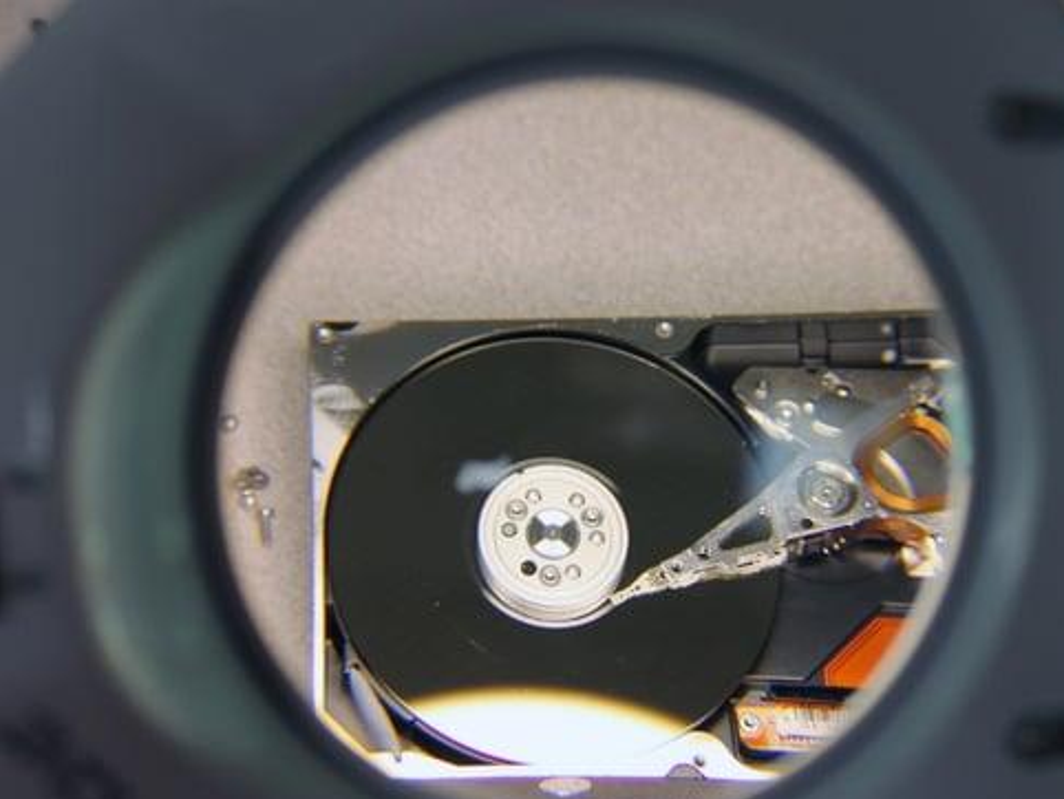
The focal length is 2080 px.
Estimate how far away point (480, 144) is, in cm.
47.5
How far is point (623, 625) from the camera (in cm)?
43.7
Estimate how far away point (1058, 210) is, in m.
0.291
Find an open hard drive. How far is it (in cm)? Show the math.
Location: (623, 539)
Endpoints: (314, 583), (963, 486)
Size in pixels = √((963 - 314)² + (583 - 486)²) = 656 px
Physical size ≈ 13.8 cm
Distance from the camera = focal length · physical size / size in pixels = 2080 · 13.8 / 656 = 43.8 cm
